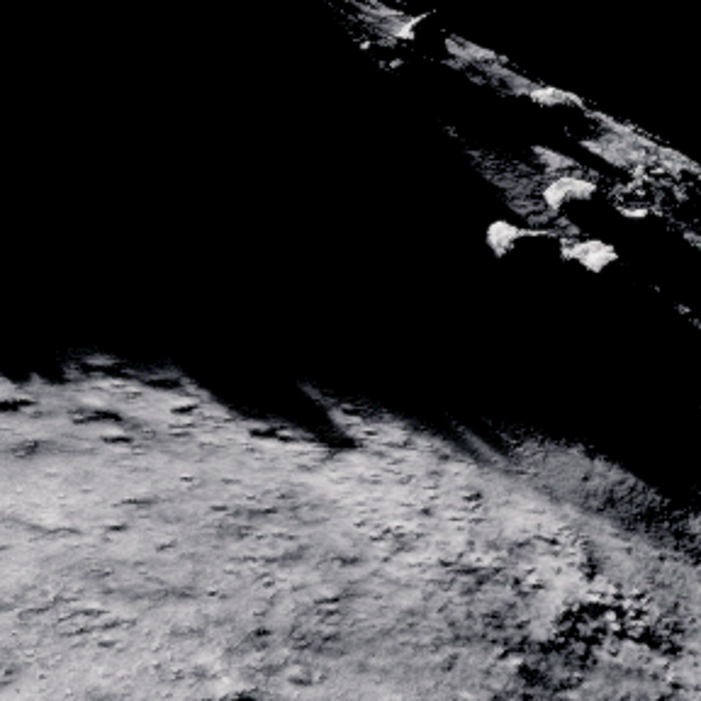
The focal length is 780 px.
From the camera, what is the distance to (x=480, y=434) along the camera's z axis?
2398 cm

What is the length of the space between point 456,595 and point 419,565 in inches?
34.2

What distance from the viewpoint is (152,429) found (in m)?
16.1

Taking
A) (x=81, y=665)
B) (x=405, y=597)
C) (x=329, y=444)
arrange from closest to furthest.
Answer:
(x=81, y=665), (x=405, y=597), (x=329, y=444)

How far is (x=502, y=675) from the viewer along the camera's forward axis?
48.3ft

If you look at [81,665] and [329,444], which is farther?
[329,444]

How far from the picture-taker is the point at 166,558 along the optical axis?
43.3 ft

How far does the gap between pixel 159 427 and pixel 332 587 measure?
4.76 meters

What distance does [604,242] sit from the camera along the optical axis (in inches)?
1563

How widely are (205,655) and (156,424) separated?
220 inches

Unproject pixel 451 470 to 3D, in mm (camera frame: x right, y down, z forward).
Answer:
(2578, 2953, 21074)

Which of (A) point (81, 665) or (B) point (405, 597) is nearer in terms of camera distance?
(A) point (81, 665)

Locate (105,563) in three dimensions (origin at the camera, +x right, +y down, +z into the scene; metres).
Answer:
(-3.80, 3.17, 12.48)

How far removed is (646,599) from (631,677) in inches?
152

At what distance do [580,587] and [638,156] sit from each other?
36428mm

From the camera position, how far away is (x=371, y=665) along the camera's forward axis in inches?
525

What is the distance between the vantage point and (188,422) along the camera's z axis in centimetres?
1693

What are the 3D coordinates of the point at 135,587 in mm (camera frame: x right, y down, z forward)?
(-3297, 3484, 12342)

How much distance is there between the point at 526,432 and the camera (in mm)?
25707

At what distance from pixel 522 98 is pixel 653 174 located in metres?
10.1

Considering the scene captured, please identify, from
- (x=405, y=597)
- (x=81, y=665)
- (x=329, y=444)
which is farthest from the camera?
(x=329, y=444)

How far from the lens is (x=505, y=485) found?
72.3 feet
